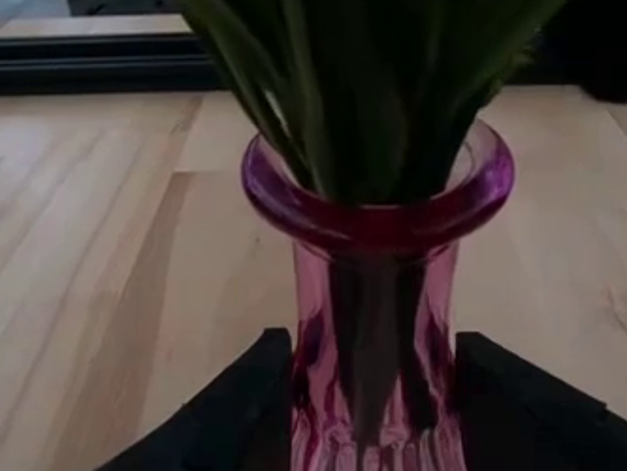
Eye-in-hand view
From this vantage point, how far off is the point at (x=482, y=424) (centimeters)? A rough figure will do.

The depth is 9 centimeters.

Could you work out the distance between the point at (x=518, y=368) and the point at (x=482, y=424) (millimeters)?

Best guess: 10 millimeters.

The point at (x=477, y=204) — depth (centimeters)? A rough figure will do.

About 8 centimeters from the camera.

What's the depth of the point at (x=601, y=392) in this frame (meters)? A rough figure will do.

Its depth is about 0.22 meters.

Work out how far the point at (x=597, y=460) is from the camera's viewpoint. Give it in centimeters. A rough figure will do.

Roughly 6 centimeters.

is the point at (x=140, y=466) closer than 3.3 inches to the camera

Yes.

